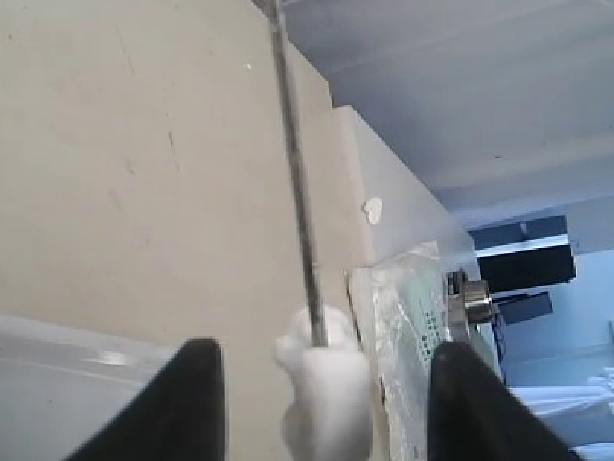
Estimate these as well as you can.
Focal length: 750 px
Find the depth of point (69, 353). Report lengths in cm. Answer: Estimated at 30.5 cm.
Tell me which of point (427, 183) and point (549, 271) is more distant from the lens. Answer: Point (549, 271) is farther.
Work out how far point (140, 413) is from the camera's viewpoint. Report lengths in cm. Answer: It's roughly 9.3 cm from the lens.
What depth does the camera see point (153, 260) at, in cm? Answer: It's roughly 39.8 cm from the lens.
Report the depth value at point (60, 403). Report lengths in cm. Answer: About 29.7 cm from the camera.
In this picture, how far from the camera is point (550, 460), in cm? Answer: Roughly 8.3 cm.
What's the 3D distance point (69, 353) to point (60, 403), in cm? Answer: The distance is about 1.9 cm.
